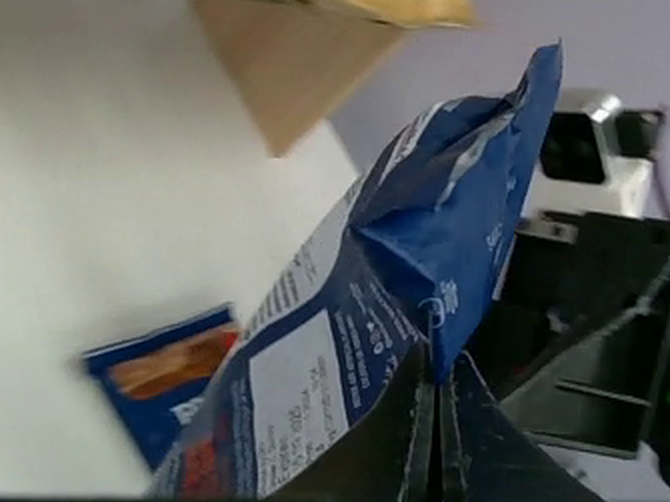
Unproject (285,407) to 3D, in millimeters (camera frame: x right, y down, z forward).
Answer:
(-10, 32, 163)

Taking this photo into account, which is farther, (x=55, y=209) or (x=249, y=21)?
(x=249, y=21)

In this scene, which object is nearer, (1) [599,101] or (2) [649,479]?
(1) [599,101]

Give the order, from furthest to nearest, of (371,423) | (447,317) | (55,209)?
(55,209) → (447,317) → (371,423)

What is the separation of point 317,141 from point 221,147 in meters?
0.147

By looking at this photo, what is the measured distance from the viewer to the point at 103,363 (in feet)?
1.744

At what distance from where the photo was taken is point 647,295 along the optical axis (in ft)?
0.997

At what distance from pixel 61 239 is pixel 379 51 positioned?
12.48 inches

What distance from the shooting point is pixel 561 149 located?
377 millimetres

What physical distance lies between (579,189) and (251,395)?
256mm

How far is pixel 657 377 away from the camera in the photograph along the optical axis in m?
0.310

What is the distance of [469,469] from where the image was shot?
0.282ft

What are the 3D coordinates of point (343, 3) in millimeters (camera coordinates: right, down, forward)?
(7, -167, 532)

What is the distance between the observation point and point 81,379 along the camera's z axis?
536 mm

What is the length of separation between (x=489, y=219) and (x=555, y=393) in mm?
161

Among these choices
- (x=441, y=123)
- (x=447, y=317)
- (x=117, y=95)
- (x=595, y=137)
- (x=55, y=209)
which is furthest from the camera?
(x=117, y=95)

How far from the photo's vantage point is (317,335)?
16.5 cm

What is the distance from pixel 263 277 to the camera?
70.1 cm

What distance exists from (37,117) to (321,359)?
54.1 cm

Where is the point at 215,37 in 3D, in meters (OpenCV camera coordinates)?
(-0.122, -0.222, 0.841)

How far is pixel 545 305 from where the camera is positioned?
37.2cm

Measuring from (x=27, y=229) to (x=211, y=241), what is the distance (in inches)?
6.07

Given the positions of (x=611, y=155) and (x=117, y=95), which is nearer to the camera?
(x=611, y=155)
